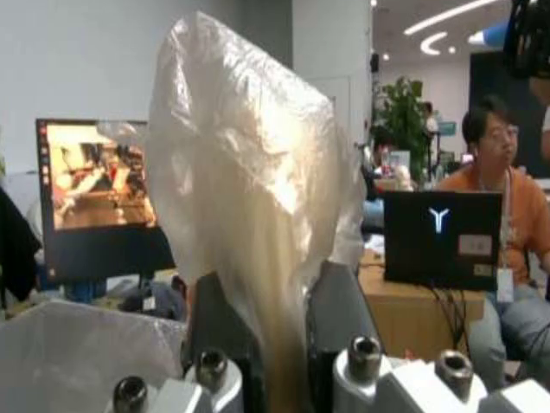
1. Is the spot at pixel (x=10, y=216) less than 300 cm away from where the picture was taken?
yep
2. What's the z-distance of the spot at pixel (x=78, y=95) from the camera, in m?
Somewhere near 3.19 m.
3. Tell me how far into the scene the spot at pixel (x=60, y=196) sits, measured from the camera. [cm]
Depth: 114 cm.
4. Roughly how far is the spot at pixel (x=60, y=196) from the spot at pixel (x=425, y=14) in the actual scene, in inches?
It's about 222 in.
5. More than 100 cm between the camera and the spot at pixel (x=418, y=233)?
yep
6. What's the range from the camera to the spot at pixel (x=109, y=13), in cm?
Maybe 354 cm.
